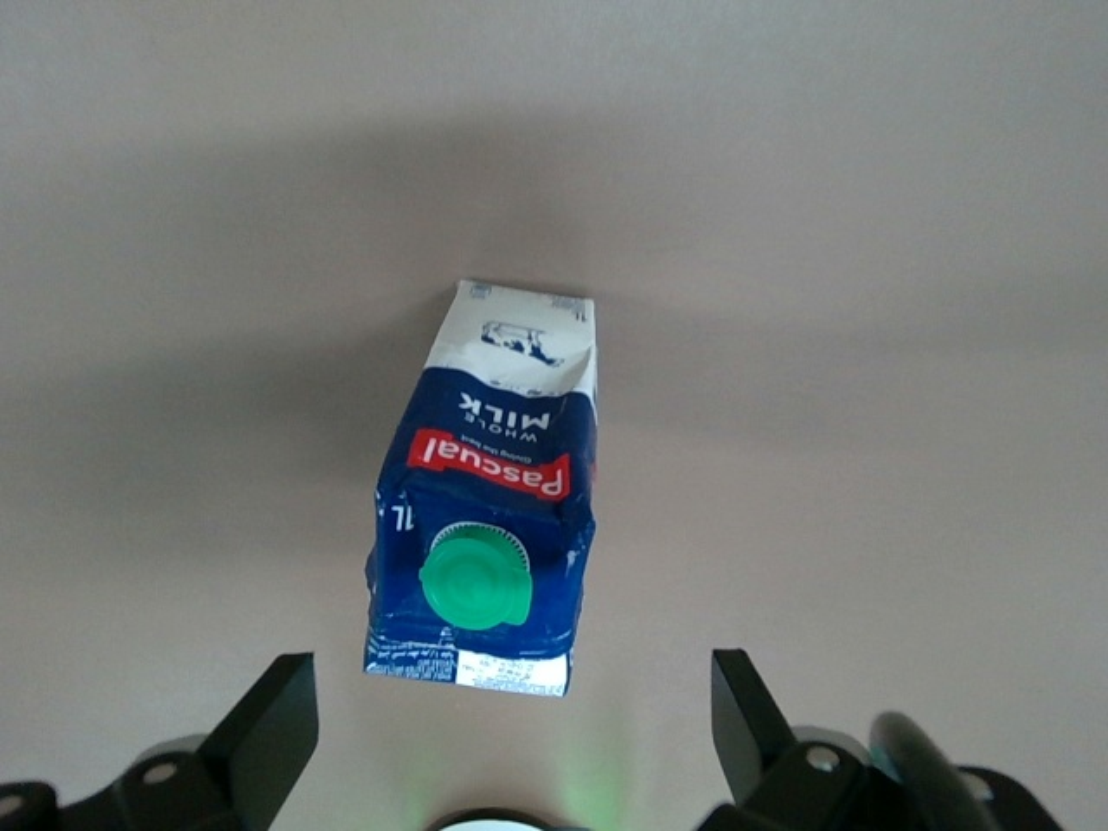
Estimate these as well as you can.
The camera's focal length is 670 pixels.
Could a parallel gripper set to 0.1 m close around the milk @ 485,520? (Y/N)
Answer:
Y
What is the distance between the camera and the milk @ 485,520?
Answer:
0.210 m
